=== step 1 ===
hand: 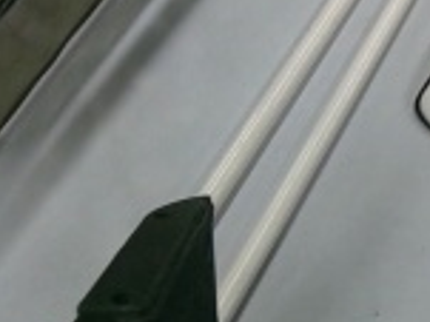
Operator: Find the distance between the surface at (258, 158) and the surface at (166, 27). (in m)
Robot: 0.046 m.
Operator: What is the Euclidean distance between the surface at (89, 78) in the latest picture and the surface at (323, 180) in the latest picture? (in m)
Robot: 0.071 m.
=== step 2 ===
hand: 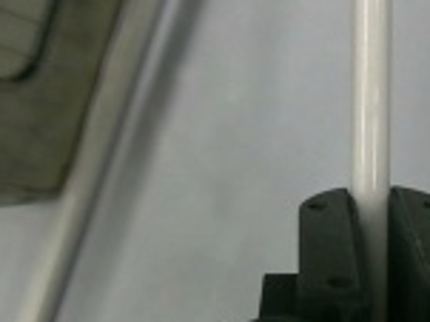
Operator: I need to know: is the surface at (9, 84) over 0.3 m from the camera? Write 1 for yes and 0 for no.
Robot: 0
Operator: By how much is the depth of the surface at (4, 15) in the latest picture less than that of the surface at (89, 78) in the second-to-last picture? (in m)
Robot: 0.037 m.
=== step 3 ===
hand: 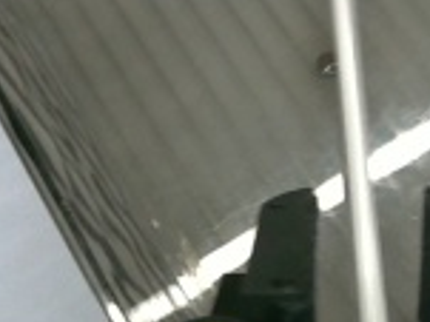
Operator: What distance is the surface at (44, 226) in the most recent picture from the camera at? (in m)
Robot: 0.199 m.
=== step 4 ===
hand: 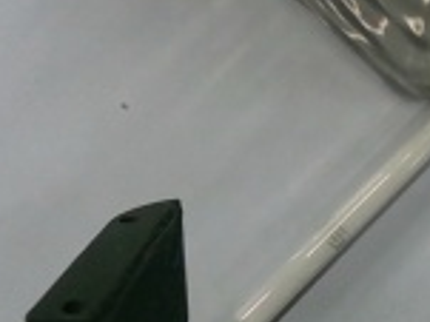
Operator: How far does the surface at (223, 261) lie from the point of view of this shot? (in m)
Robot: 0.162 m.
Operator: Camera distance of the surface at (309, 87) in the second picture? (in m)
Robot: 0.168 m.
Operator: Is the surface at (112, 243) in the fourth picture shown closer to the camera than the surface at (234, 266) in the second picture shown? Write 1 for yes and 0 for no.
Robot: 1
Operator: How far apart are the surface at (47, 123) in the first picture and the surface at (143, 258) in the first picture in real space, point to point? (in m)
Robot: 0.107 m.
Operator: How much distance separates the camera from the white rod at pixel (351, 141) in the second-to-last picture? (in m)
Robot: 0.182 m.
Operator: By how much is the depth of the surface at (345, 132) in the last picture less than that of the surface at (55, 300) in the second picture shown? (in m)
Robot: 0.035 m.
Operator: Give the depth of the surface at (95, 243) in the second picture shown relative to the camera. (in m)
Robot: 0.189 m.
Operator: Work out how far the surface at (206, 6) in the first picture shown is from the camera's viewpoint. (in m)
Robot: 0.178 m.
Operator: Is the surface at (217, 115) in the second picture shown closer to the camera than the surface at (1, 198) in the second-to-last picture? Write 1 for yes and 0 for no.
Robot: 1
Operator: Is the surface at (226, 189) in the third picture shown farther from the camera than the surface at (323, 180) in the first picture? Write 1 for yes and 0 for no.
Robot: 1
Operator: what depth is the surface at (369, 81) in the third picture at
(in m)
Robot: 0.191 m.
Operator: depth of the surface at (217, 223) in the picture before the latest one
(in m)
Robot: 0.187 m.
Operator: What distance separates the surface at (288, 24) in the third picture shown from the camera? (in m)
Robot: 0.202 m.
